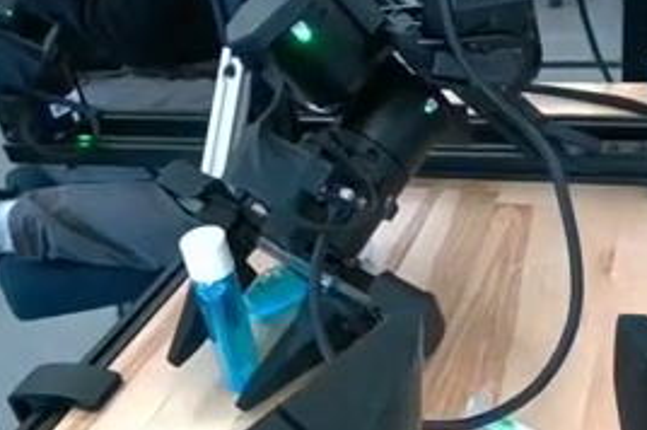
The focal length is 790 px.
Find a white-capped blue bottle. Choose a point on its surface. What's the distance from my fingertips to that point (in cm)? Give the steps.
Where the fingertips would meet: pixel (520, 342), depth ≈ 10.9 cm
White-capped blue bottle: pixel (206, 245), depth ≈ 39.6 cm
Forward = object depth − fingertip depth = 39.6 − 10.9 = 28.7 cm
Right of the fingertips ≈ -13.1 cm
Down from the fingertips ≈ 0.0 cm
Straight-line distance = √(forward² + right² + down²) = √(28.7² + (-13.1)² + 0.0²) = 31.5 cm
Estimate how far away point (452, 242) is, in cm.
52.6
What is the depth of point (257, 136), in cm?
40.3
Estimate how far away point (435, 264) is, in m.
0.506
